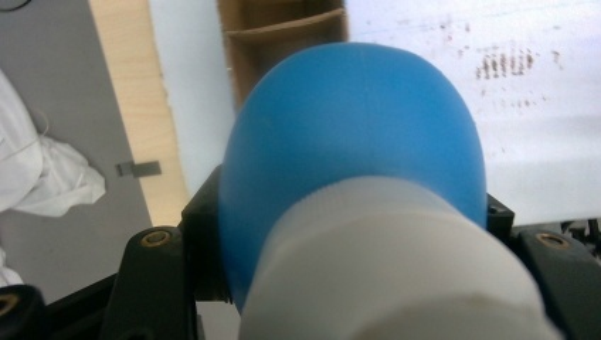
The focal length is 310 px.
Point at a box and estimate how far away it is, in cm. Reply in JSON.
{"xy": [272, 27], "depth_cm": 25.4}
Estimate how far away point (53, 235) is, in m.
1.299
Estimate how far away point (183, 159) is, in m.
0.461
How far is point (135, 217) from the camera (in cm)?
126.7
